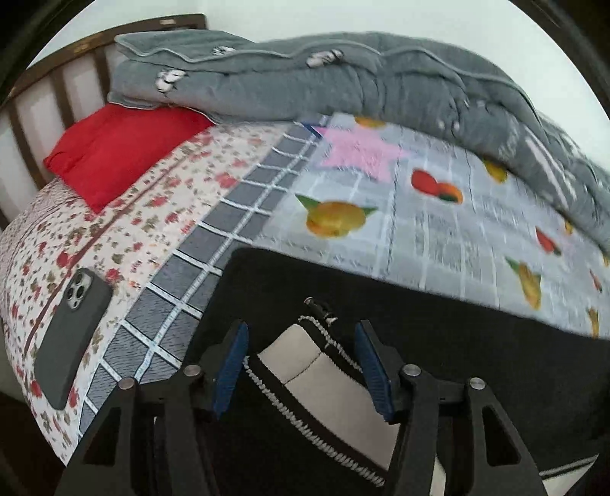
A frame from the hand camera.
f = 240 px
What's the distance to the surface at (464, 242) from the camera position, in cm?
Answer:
From where the picture was taken, the surface at (464, 242) is about 20.2 cm away.
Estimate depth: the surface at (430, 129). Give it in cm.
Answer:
Seen from the camera, the surface at (430, 129) lies at a depth of 31.5 cm.
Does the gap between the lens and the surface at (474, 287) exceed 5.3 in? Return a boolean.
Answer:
true
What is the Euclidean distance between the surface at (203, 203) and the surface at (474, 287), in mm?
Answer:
A straight line from the surface at (203, 203) to the surface at (474, 287) would be 285 mm long.
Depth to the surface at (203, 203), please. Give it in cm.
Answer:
From the viewpoint of this photo, the surface at (203, 203) is 23.6 cm away.
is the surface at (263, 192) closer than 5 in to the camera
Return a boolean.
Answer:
false
